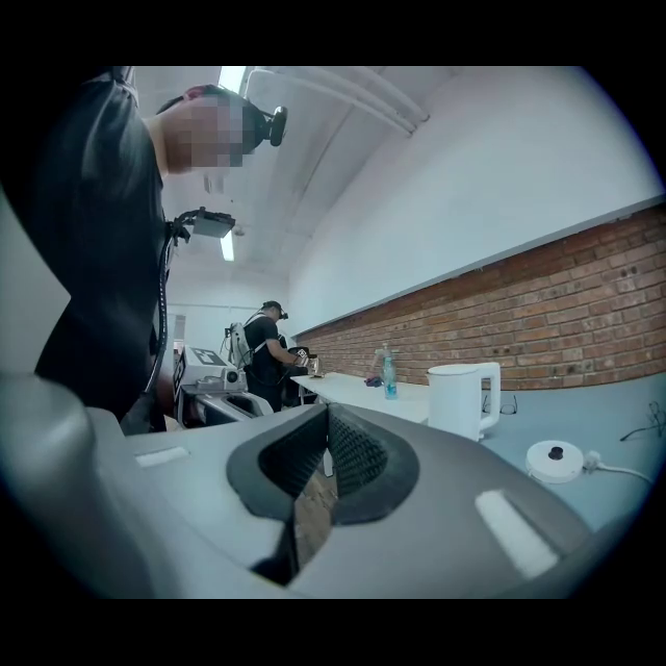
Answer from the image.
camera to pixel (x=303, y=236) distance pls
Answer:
269 centimeters
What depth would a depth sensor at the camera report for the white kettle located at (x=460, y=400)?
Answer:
29 centimeters
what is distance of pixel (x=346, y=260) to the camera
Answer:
167 centimeters
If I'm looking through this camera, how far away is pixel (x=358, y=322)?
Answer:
168 centimeters
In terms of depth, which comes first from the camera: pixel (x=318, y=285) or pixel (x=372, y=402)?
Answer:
pixel (x=372, y=402)
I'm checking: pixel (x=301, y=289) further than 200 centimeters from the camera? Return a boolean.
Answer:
true
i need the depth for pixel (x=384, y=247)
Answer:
116 centimeters
